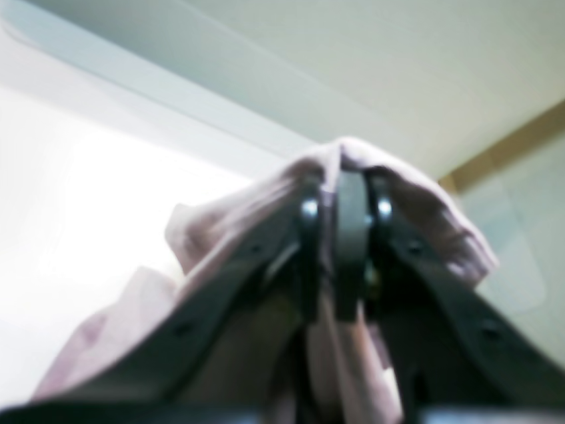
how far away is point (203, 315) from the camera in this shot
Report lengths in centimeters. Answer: 6.8 cm
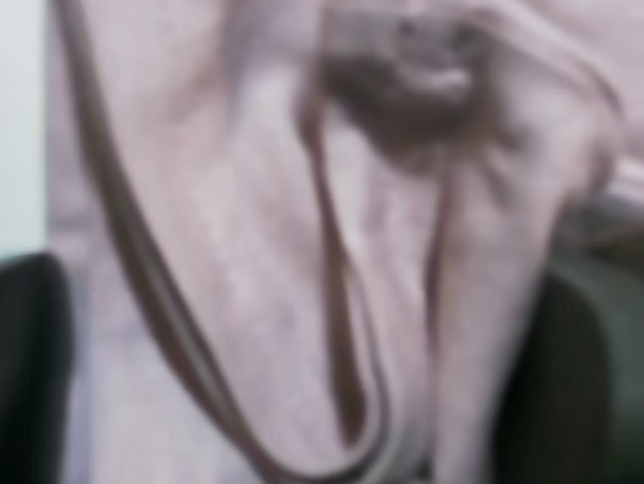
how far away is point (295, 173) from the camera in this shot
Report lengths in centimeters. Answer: 11.0 cm
